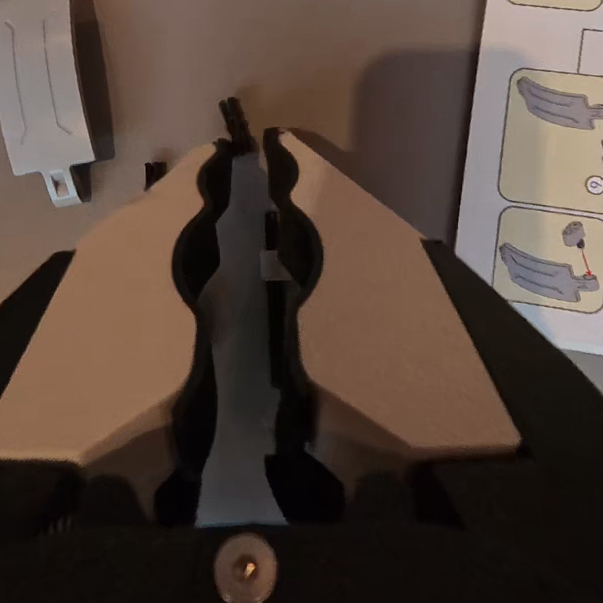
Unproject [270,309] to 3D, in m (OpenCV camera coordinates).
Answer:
(-0.009, 0.000, 0.150)

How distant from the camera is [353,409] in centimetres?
7.3

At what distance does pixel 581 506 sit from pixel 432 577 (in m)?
0.021

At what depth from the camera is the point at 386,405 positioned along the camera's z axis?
74 millimetres

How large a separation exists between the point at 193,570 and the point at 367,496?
20 millimetres

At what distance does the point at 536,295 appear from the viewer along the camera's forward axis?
148 millimetres

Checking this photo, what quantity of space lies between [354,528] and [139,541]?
0.021 m

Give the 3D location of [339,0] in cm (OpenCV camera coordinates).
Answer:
(1.1, -8.6, 14.3)

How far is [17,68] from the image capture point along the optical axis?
0.133 m

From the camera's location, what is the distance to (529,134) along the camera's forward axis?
144mm

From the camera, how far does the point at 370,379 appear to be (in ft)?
0.253

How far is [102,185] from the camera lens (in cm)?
15.0

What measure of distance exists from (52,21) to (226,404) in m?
0.116

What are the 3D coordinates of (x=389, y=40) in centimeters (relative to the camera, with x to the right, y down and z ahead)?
(2.4, -7.4, 14.4)

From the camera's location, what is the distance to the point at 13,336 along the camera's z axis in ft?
0.256

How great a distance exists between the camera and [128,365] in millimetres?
76
